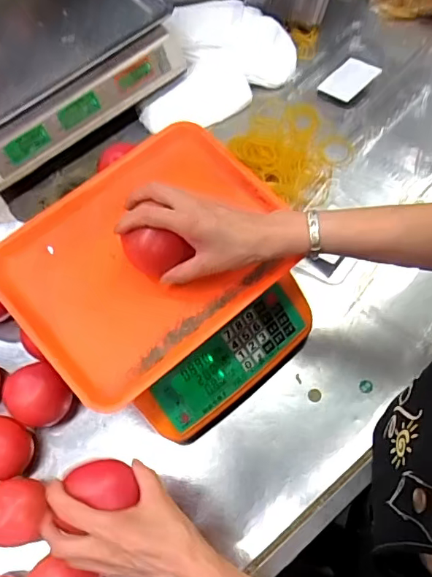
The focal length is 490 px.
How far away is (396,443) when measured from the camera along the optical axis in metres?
0.396

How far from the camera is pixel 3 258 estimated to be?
0.542m

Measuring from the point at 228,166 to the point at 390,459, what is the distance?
0.371 metres

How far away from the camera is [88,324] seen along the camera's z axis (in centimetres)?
53.2

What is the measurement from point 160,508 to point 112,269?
26.0cm

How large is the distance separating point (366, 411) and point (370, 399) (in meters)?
0.016

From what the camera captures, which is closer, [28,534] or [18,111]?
[28,534]

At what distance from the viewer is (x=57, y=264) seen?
0.541m

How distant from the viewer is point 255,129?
2.518 ft

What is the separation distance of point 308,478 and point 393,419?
17.1 centimetres

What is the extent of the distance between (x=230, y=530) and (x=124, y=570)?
17.9cm

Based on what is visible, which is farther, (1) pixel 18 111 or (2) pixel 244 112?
(2) pixel 244 112

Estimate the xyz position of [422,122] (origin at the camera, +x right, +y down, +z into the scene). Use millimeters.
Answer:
(313, -244, 751)

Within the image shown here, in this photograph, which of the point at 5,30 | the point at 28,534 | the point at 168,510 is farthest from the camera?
the point at 5,30

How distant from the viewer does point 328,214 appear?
484mm

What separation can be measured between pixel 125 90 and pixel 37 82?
116 millimetres

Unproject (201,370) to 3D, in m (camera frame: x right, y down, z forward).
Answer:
(-0.015, 0.095, 0.553)

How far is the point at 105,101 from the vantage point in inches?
29.11

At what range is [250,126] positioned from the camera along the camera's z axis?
0.780 m

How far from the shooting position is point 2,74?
0.728 metres

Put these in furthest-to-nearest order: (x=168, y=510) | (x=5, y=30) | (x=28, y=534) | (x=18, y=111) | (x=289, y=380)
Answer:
(x=5, y=30) → (x=18, y=111) → (x=289, y=380) → (x=28, y=534) → (x=168, y=510)

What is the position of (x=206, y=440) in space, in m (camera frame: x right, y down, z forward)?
(-0.009, 0.182, 0.572)

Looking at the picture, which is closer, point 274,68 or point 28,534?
point 28,534
